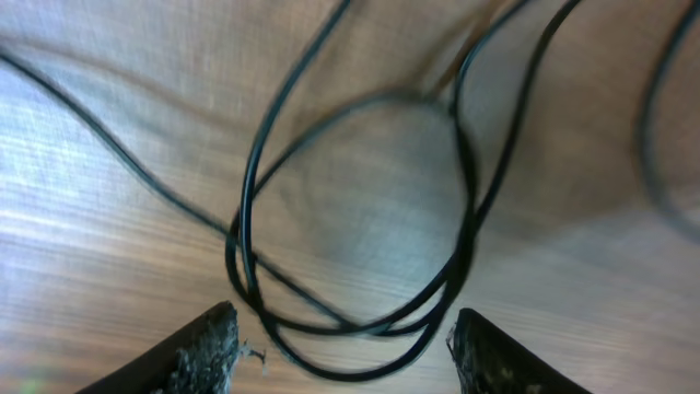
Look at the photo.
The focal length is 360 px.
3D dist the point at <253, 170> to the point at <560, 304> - 22.6 cm
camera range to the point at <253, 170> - 15.0 cm
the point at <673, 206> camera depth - 20.8 cm
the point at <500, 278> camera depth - 21.7 cm
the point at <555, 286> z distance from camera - 23.2 cm
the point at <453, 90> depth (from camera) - 14.6 cm
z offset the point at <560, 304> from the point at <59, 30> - 13.2 cm
